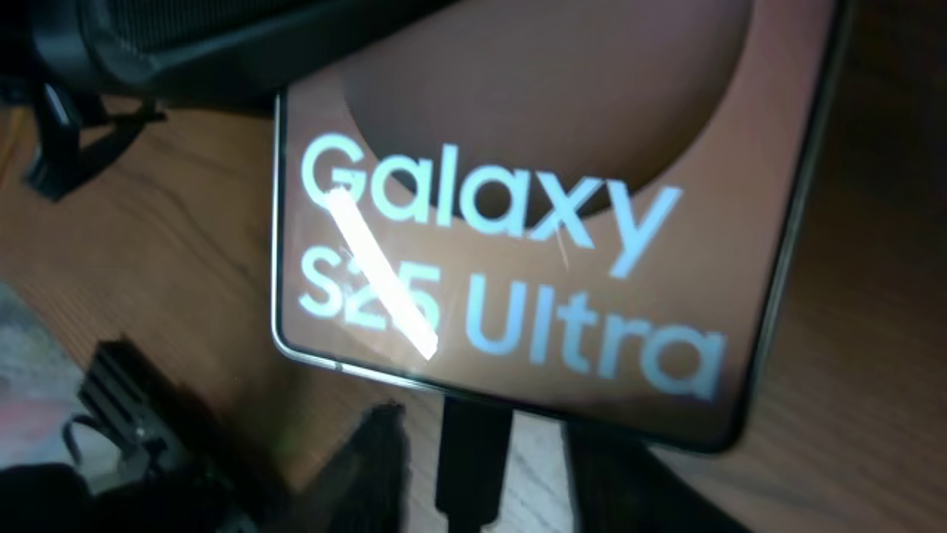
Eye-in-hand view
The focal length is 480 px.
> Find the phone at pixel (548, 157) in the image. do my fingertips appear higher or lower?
Lower
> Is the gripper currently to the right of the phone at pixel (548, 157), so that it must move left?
No
